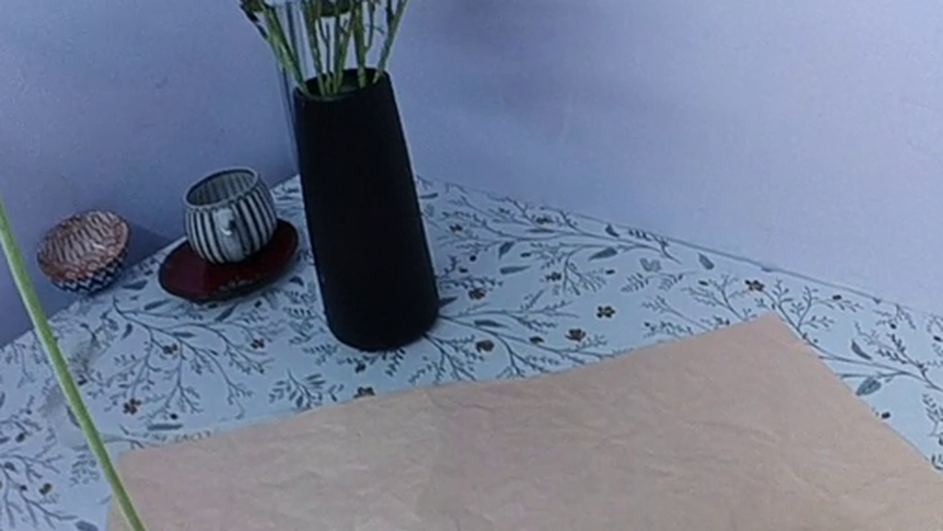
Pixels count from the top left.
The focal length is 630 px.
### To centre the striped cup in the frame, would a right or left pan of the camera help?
left

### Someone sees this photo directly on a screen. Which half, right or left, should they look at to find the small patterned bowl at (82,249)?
left

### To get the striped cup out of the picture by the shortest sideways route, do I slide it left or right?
left

